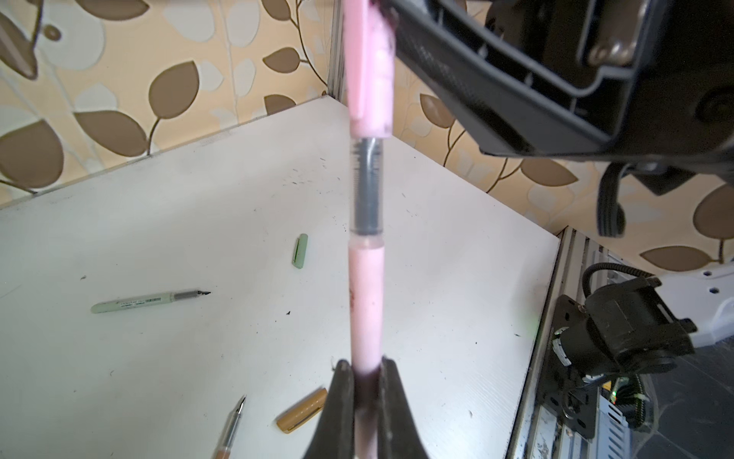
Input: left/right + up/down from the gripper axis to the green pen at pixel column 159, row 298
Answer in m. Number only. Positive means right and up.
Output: [-0.26, -0.13]
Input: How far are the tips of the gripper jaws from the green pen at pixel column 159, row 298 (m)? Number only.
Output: 0.35
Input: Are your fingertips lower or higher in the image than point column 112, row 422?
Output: higher
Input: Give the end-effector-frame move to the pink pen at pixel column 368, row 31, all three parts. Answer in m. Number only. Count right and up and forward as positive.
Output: [+0.00, +0.10, +0.02]
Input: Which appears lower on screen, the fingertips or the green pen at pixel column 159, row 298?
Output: the fingertips
